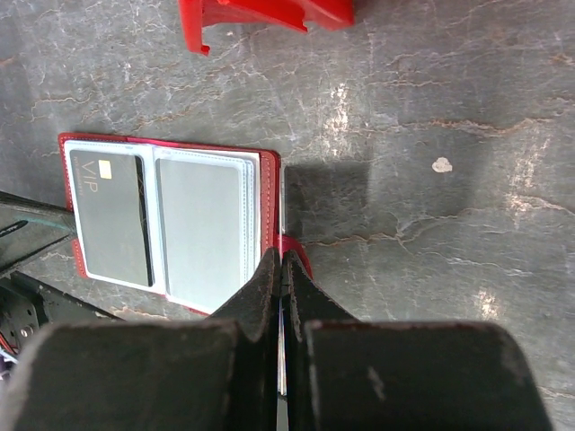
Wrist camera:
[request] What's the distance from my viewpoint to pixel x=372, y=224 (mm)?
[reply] Around 159 mm.
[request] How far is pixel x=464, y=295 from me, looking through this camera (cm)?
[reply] The camera is 14.9 cm from pixel x=464, y=295.
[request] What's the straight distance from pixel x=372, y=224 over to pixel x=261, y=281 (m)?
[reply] My estimate is 0.071 m.
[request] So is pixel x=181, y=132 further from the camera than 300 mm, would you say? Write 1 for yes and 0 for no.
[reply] 0
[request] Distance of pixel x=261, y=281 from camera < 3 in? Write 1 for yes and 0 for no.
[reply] 0
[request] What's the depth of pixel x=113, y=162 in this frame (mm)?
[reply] Maybe 208 mm.
